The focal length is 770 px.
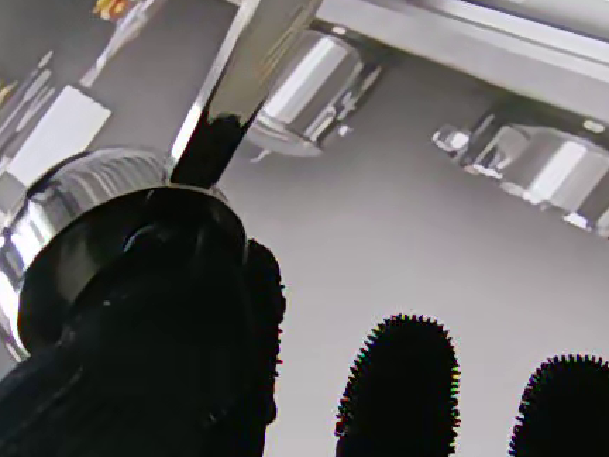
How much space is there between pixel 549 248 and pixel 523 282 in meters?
0.022

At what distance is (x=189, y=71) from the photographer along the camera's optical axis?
2.103 feet

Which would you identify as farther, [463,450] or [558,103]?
[558,103]

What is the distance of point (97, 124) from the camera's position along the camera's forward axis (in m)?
0.679

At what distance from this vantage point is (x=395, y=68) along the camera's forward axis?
522 millimetres

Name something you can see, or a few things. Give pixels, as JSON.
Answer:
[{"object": "spoon", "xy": [284, 3]}]

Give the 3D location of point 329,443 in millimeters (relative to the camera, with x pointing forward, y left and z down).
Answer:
(416, -14, 119)

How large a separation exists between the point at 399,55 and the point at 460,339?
211 mm

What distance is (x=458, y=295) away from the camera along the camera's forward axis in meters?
0.418

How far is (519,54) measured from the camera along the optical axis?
47.4 centimetres

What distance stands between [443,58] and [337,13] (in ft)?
0.364

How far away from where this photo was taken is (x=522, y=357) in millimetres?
383

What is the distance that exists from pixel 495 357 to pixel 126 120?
39.4 centimetres

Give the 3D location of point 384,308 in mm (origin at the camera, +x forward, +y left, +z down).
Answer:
(438, -45, 46)

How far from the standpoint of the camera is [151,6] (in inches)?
28.52

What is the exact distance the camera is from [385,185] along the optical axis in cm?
47.8
